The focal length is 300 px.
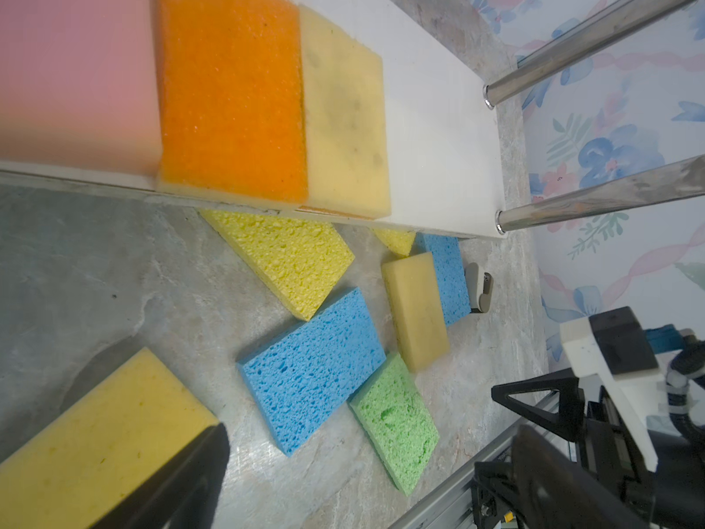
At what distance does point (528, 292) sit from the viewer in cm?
57.3

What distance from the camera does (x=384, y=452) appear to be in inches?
10.89

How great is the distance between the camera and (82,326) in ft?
0.569

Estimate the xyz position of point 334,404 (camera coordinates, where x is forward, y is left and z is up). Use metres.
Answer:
(0.251, 0.015, -0.112)

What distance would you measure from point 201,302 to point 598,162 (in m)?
0.767

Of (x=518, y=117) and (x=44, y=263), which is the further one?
(x=518, y=117)

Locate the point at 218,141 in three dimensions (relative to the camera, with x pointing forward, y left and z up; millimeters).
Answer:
(146, 63, 55)

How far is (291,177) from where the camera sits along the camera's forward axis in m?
0.168

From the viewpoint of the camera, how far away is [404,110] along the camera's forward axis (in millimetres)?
274

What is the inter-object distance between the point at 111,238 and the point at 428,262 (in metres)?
0.285

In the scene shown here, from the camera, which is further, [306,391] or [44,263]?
[306,391]

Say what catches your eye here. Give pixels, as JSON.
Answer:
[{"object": "yellow scrap", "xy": [395, 239]}]

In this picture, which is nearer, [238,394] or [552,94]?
[238,394]

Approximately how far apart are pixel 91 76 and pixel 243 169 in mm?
58

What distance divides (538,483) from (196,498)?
0.092 metres

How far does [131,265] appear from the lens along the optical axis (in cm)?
19.0

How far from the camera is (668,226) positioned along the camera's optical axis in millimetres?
509

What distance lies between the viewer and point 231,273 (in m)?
0.226
